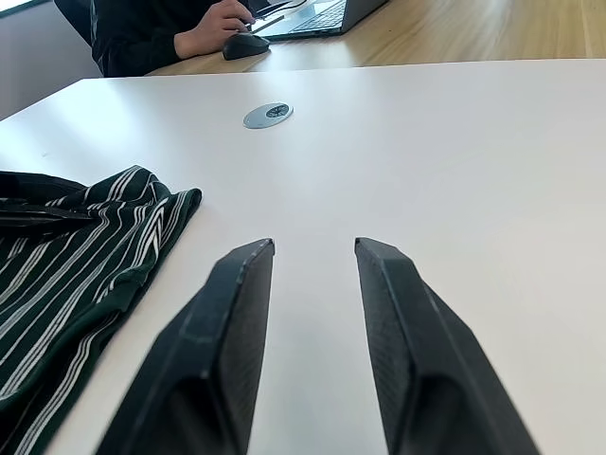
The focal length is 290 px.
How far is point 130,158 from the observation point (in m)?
0.35

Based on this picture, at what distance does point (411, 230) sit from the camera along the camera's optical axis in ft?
0.58

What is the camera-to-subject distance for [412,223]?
17.9 centimetres

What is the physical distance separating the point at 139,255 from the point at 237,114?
0.776 feet

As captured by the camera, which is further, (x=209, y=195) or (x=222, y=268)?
(x=209, y=195)

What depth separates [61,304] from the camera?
0.20 meters

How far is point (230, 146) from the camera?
308mm

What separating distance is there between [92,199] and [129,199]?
1.30 inches

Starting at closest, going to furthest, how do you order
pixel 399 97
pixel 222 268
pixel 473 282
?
pixel 222 268 → pixel 473 282 → pixel 399 97

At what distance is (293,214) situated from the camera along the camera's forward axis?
21.0 cm

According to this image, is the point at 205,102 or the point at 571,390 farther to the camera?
the point at 205,102

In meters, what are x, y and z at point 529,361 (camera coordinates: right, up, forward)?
(0.090, -0.049, 0.117)

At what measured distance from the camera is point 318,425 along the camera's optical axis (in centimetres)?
11.7

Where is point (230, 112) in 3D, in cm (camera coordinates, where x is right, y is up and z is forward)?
(-10.1, 16.8, 37.4)

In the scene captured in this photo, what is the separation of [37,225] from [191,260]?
158 mm

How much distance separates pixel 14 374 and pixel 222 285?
0.611 ft

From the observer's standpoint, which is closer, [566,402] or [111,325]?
[566,402]

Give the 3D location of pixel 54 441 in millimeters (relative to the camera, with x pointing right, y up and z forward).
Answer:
(-123, -96, 136)

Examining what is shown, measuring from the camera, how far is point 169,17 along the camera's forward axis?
76.8cm

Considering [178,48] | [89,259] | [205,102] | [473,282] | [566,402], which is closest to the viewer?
[566,402]

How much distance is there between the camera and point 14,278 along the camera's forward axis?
22.6 centimetres

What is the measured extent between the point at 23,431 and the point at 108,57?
87.9 centimetres

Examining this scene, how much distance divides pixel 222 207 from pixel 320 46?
422 mm
